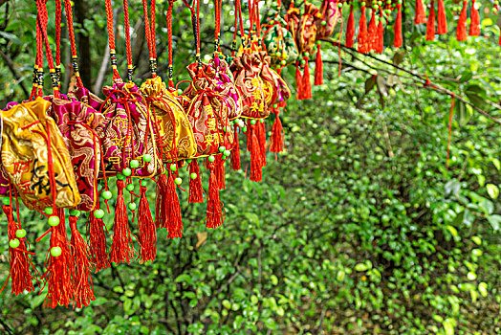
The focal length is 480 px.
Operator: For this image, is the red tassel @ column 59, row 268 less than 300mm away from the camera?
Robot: no
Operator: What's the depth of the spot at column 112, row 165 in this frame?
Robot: ~513mm
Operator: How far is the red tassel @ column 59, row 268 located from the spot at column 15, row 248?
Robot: ~48mm
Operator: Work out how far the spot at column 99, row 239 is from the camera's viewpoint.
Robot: ~527mm
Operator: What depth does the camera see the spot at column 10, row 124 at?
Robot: ~437mm
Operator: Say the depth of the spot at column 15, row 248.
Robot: ~468mm
